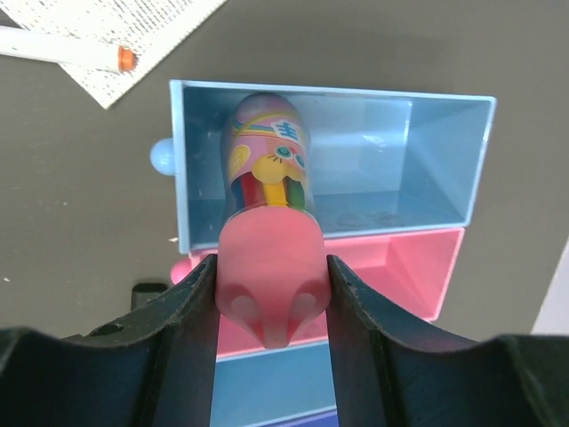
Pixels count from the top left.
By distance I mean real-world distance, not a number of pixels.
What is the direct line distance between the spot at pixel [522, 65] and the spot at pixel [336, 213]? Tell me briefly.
Around 0.191 m, point to point.
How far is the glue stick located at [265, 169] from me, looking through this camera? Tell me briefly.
Somewhere near 0.145 m.
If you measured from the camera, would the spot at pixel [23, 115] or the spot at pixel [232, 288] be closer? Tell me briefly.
The spot at pixel [232, 288] sits closer.
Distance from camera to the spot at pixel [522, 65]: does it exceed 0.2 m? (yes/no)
yes
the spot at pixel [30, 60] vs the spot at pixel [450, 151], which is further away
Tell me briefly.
The spot at pixel [450, 151], I'd say.
